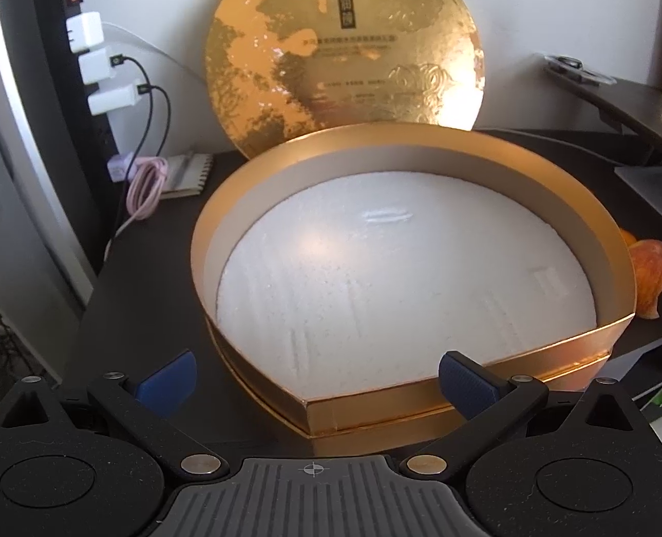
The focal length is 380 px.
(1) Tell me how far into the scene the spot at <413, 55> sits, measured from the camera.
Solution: 427mm
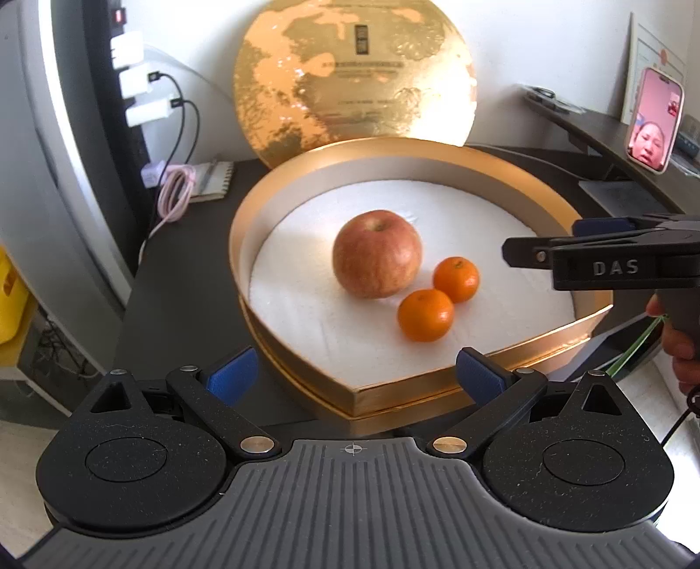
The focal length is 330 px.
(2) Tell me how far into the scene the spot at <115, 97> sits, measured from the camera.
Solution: 305mm
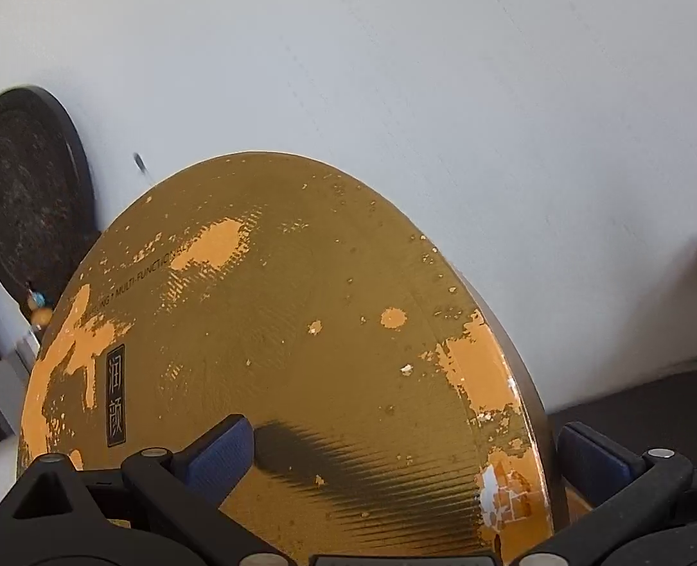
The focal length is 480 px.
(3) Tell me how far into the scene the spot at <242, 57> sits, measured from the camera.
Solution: 522mm
